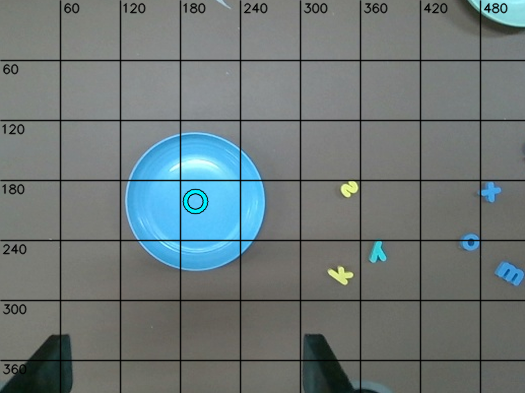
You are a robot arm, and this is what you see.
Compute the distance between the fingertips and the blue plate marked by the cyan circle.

41.6 centimeters

